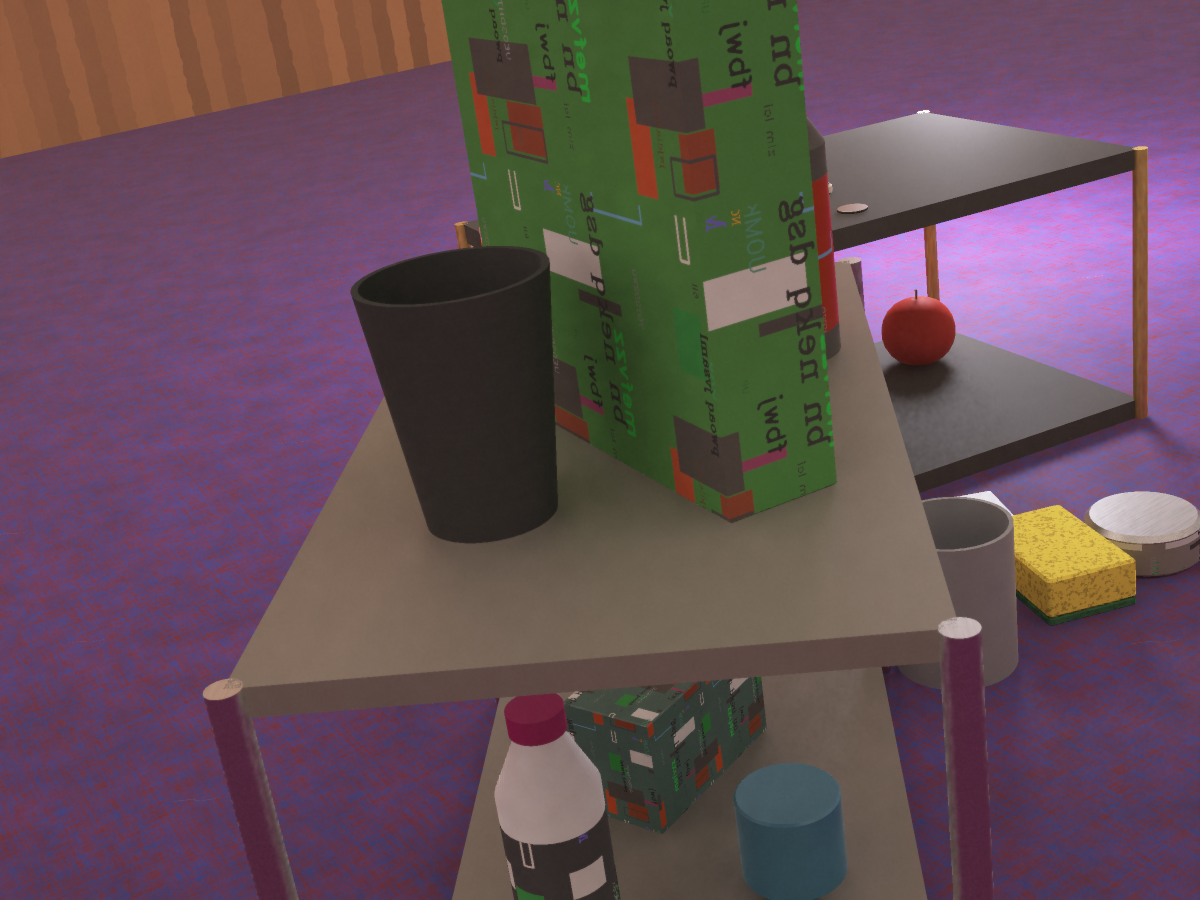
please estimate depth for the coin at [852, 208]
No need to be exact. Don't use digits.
one hundred twenty-five centimetres
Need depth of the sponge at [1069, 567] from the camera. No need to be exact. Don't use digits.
one hundred nine centimetres
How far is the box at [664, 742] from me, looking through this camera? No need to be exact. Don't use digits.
eighty-nine centimetres
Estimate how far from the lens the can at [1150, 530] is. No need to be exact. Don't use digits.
one hundred thirteen centimetres
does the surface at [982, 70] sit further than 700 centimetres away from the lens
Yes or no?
no
